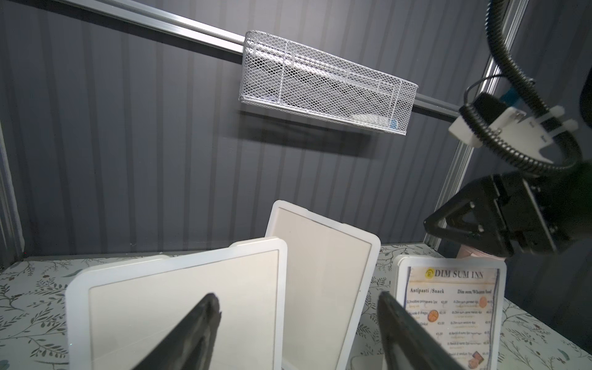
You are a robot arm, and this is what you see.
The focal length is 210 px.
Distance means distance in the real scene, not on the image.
I want to know how far pixel 256,157 is from pixel 375,353. A rough figure will do. Tell me briefly.
Answer:
Looks like 447mm.
Estimate the distance between the camera and pixel 148,91. A rough figure will do. Answer in a sentence.
Answer:
It's 414mm away.
At what distance from the camera does pixel 256,248 appear? A rough figure will do. Tell me briefly.
Answer:
199mm or so.
What distance separates pixel 256,157 from the camera? A rough figure will do. Tell me briefly.
Answer:
Somewhere near 526mm.
Say the depth of pixel 373,103. A rough figure will do. Answer in a sentence.
Answer:
It's 452mm away.
Next: pixel 153,85 or pixel 375,353, which is closer to the camera? Answer in a sentence.
Answer:
Pixel 375,353 is in front.
